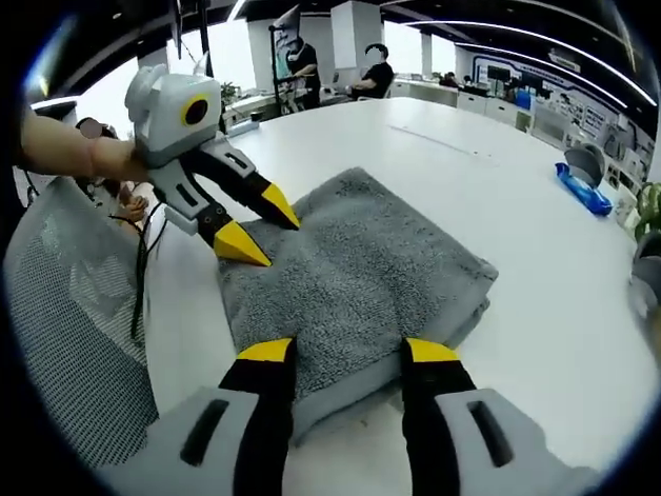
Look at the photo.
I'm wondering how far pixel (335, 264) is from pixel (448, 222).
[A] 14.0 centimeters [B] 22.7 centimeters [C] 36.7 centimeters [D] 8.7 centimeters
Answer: [A]
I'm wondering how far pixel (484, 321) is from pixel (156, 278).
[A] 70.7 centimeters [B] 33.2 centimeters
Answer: [B]
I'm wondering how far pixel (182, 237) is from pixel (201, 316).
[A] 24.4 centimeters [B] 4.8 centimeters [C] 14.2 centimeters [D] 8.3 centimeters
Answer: [C]
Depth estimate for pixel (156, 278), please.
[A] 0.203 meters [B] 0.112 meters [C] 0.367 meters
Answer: [A]
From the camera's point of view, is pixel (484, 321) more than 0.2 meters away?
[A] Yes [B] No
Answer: [B]
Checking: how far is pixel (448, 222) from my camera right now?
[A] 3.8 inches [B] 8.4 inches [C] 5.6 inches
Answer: [B]
